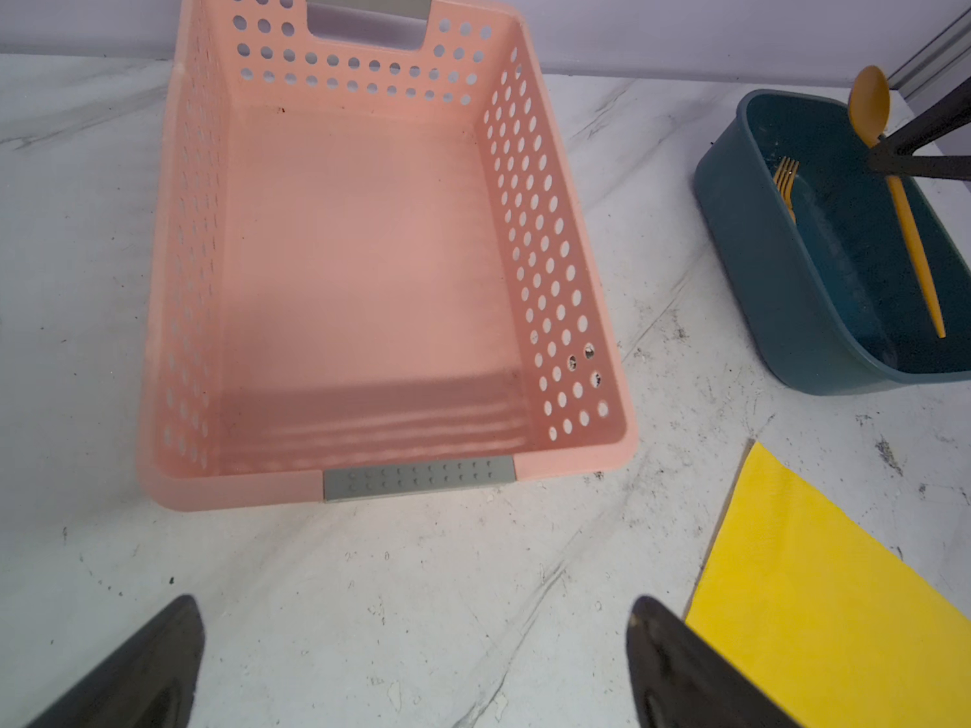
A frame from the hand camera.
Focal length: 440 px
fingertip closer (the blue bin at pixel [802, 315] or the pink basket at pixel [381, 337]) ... pink basket
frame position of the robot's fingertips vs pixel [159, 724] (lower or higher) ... higher
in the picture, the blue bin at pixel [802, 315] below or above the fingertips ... above
